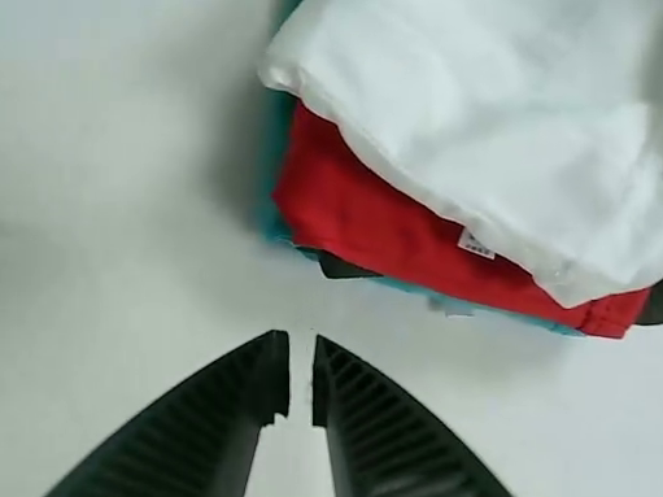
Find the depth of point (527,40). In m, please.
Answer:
Maybe 0.209 m.
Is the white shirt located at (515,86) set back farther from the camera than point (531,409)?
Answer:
No
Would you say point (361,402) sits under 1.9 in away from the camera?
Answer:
No
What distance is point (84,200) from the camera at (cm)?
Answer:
Estimated at 24.1 cm.
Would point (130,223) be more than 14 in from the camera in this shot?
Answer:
No
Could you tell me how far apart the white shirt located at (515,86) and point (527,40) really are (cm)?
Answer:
~1.9 cm
